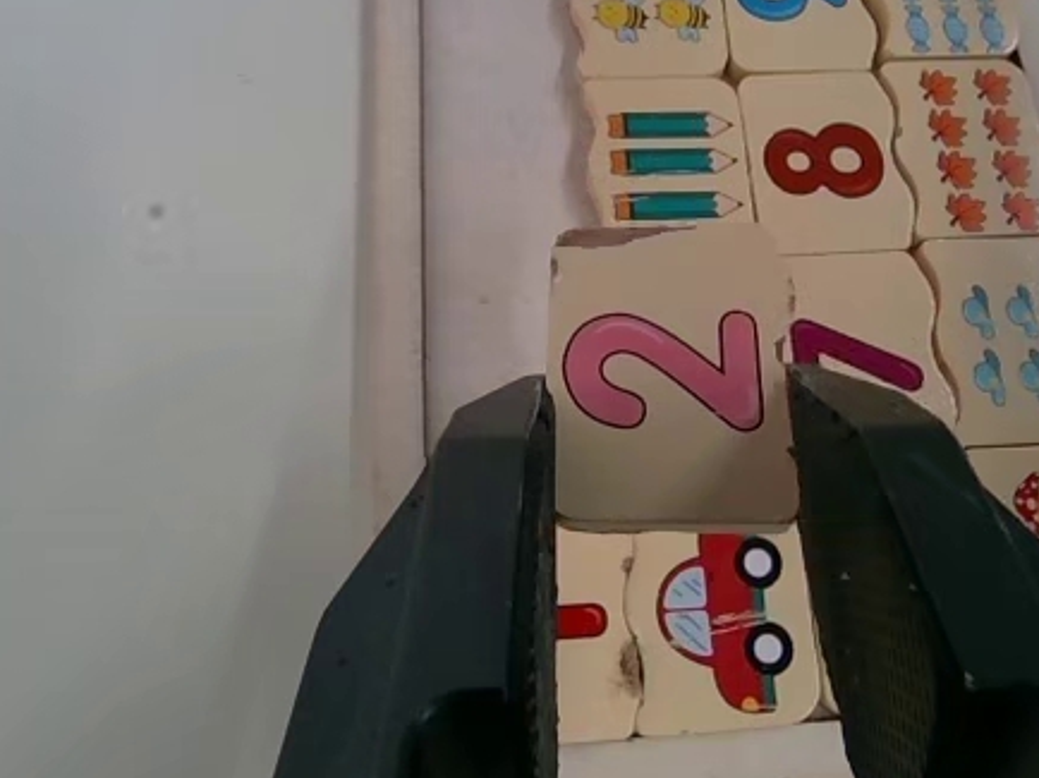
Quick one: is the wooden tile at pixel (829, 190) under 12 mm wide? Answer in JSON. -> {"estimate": false}
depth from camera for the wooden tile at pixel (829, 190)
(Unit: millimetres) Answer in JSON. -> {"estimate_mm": 162}
